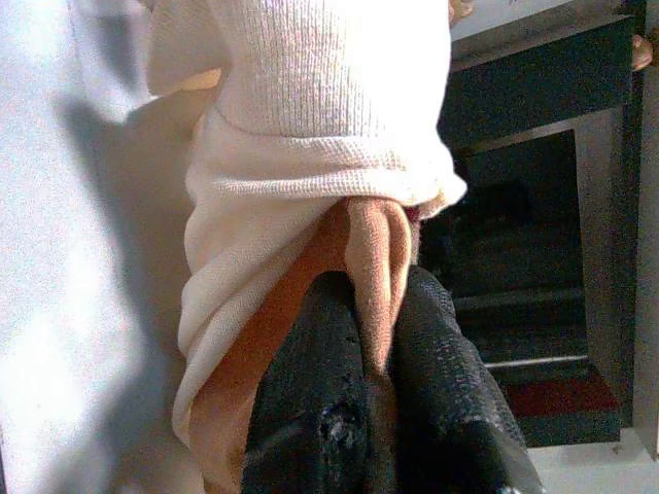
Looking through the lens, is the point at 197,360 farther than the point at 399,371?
Yes

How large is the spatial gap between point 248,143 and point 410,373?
0.198ft

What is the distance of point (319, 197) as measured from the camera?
0.265ft

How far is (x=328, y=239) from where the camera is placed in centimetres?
8.8

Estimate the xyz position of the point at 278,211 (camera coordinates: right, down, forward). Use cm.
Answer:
(-1.1, -0.7, 9.0)

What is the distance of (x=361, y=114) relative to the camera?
0.079 m

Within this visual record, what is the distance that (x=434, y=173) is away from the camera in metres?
0.090

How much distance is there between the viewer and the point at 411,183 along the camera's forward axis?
0.081 m

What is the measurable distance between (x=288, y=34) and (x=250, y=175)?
3.1 centimetres

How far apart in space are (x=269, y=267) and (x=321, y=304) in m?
0.037

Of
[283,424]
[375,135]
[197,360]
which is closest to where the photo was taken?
[283,424]

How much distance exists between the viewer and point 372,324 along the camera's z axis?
0.067 meters

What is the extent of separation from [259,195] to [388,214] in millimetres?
33

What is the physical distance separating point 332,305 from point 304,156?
32 millimetres

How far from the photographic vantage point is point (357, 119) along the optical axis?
3.11 inches

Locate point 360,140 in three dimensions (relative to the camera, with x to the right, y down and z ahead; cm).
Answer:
(0.6, -1.9, 7.8)

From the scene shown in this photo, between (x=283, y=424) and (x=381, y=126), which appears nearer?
(x=283, y=424)

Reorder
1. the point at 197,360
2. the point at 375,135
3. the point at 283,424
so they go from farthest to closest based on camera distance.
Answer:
the point at 197,360
the point at 375,135
the point at 283,424

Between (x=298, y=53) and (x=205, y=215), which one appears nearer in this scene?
(x=298, y=53)

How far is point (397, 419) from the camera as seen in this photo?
61 millimetres

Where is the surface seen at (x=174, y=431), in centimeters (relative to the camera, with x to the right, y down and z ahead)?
(-5.0, 6.2, 13.5)

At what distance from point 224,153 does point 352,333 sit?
60mm

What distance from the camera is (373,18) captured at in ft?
0.274
